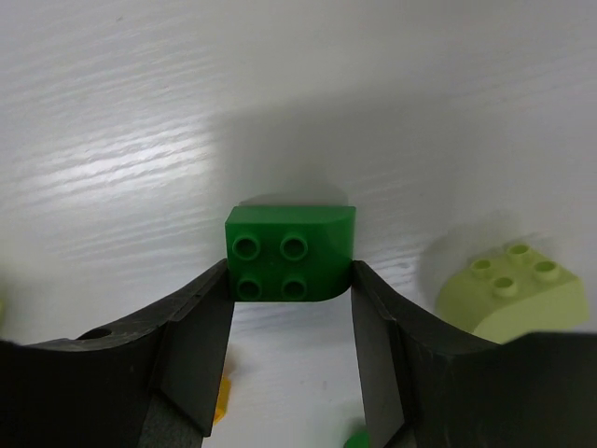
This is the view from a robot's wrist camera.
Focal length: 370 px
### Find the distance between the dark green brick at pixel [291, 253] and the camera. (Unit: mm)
Maybe 123 mm.

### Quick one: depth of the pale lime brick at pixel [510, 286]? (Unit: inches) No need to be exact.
Approximately 5 in.

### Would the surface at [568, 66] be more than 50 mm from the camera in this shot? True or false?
True.

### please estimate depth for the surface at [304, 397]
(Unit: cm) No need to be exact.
It's roughly 18 cm from the lens.

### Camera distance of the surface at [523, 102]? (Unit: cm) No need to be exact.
Depth: 14 cm.

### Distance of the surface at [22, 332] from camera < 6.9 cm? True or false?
False.

